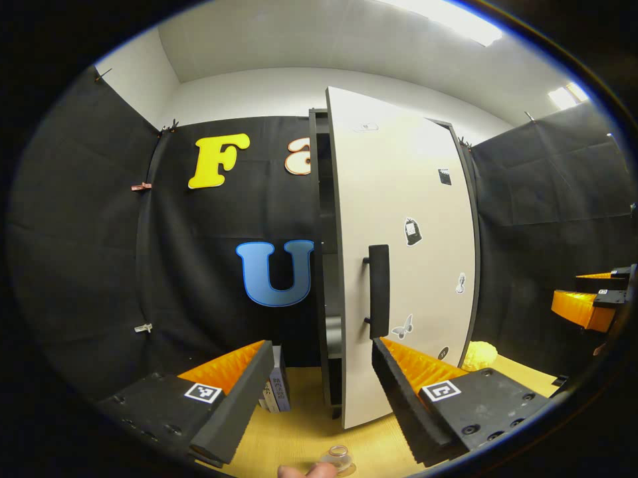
> Between the small box at pixel (276, 388) and point (477, 125), what's the distance?
200.2 cm
> Between point (260, 152) and point (220, 272), what's the distance?
61.8 cm
> Between point (175, 331) and point (306, 182), what's the distance?
97.5 cm
